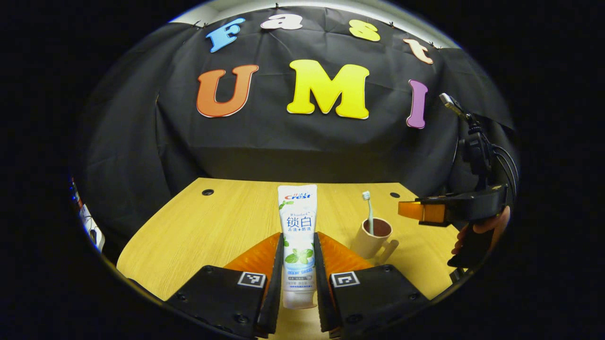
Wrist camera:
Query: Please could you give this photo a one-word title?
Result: Toothpaste
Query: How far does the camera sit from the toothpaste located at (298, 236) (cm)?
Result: About 13.1 cm
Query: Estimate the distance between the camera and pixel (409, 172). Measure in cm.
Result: About 67.2 cm
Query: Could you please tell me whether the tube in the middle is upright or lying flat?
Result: The tube is being held upright.
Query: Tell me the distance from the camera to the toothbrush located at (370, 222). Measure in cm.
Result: About 26.7 cm
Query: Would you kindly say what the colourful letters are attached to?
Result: The black cloth backdrop
